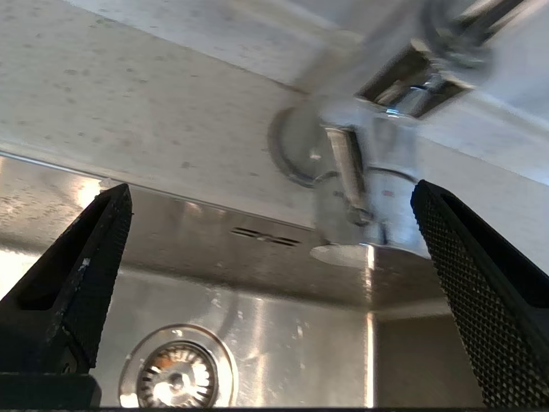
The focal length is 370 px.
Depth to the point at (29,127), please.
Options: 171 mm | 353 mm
171 mm
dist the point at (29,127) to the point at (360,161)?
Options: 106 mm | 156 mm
156 mm
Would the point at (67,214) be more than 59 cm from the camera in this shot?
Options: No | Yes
No
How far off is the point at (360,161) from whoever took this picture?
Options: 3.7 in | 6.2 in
6.2 in
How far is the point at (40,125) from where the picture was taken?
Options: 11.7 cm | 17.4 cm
17.4 cm
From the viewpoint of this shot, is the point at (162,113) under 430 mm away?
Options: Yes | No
Yes
